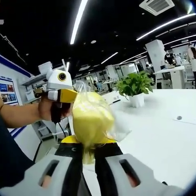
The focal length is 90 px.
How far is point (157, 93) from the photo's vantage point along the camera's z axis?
90.3 cm

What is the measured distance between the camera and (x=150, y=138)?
357 mm

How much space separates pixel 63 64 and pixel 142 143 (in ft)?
7.966

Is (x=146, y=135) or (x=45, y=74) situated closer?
(x=146, y=135)

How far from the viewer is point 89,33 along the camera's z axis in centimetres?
237.2

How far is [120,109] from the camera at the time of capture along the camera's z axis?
34.82 inches

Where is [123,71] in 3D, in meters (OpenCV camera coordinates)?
(1.722, -1.783, 5.454)

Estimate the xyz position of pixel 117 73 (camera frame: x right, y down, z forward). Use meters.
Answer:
(1.348, -1.612, 5.513)

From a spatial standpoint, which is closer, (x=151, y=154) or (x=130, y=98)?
(x=151, y=154)

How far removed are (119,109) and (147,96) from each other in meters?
0.408

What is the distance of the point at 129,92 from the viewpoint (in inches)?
29.28

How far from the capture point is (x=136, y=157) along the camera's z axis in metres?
0.283

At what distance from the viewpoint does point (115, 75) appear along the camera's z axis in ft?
18.228

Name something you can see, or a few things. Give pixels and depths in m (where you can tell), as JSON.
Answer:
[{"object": "potted plant", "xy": [135, 88], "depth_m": 0.652}, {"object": "yellow silicone block", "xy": [92, 118]}, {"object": "clear plastic bag", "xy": [114, 126]}, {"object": "white tabletop", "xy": [169, 142]}]

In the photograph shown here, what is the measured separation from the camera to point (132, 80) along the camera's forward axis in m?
0.693

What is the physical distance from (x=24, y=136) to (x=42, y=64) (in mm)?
2088

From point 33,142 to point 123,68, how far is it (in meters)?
6.072

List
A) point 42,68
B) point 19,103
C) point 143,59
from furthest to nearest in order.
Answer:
point 143,59 → point 42,68 → point 19,103
